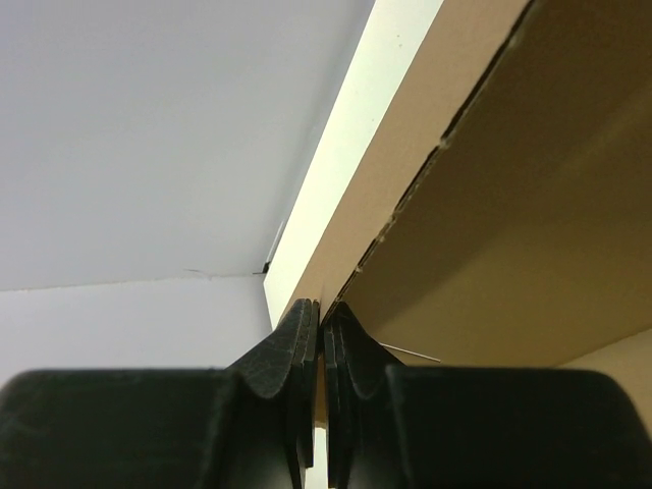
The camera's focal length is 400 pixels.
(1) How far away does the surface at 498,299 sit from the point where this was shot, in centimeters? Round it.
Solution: 19cm.
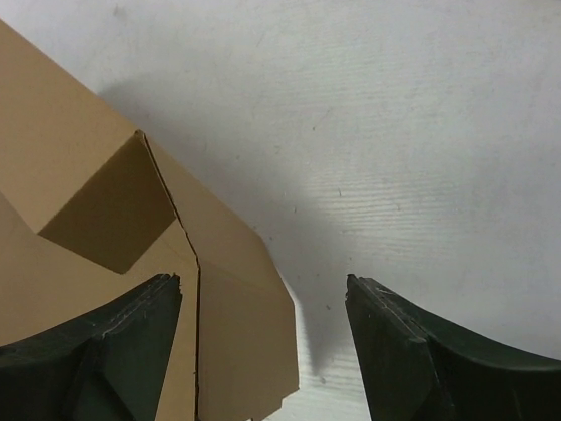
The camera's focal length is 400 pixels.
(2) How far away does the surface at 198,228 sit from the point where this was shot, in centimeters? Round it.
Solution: 17cm.
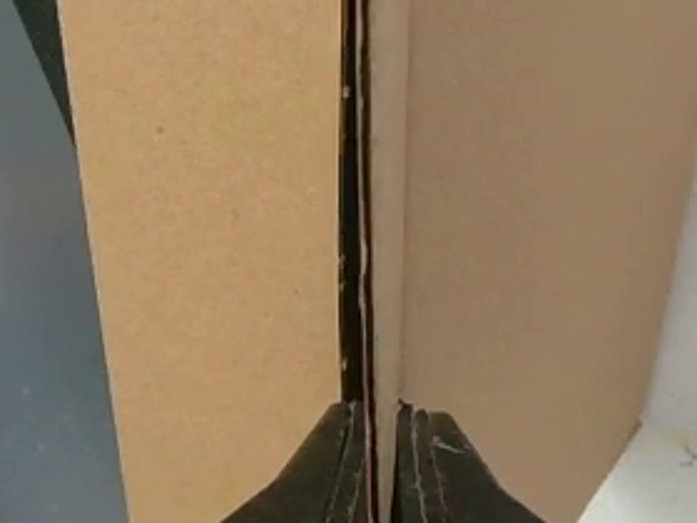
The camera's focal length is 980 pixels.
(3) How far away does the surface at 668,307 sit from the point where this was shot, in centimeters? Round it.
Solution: 33cm.
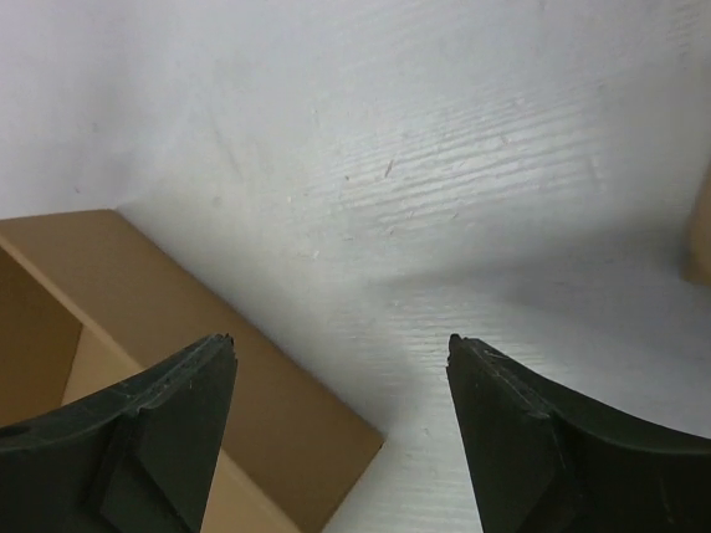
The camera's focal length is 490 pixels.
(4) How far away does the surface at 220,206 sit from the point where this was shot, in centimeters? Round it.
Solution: 22cm.
